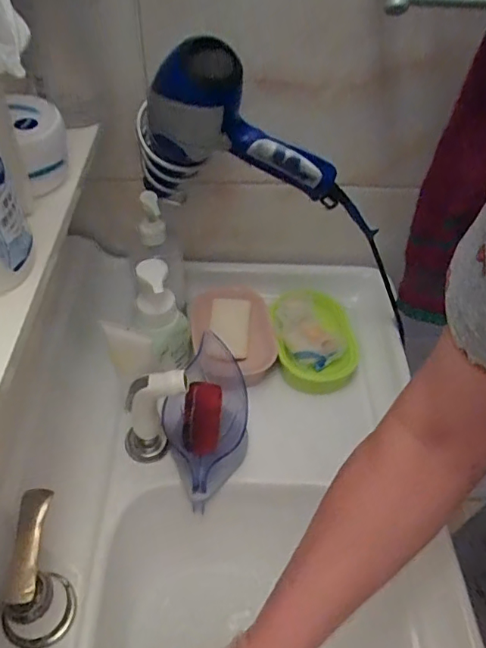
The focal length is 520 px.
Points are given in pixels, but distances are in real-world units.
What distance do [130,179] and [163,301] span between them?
0.196 m

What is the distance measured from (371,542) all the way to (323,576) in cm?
4.4

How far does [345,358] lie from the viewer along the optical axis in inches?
26.13

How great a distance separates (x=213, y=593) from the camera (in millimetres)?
574

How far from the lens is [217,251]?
0.749 meters

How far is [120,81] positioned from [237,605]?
0.633 m

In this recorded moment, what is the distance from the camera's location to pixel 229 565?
0.582 meters

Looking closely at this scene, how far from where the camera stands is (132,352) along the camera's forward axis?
21.71 inches

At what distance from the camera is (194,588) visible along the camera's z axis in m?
0.574

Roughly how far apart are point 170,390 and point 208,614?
255 millimetres

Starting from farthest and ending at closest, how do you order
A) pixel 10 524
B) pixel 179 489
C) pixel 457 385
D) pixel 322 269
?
pixel 322 269 → pixel 179 489 → pixel 10 524 → pixel 457 385

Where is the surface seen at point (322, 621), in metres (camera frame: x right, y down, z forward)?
(0.059, 0.221, 0.384)

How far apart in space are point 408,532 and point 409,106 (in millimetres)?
481

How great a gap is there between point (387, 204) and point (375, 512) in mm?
444

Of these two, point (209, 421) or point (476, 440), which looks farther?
point (209, 421)

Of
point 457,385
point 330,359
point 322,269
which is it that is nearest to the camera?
point 457,385

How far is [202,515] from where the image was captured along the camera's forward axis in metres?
0.590

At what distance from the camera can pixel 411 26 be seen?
1.818 feet

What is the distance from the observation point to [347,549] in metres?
0.392

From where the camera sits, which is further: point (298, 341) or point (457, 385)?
point (298, 341)

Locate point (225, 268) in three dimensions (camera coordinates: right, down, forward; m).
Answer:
(-0.026, -0.082, 0.760)

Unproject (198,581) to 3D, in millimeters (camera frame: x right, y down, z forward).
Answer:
(-49, 286, 576)
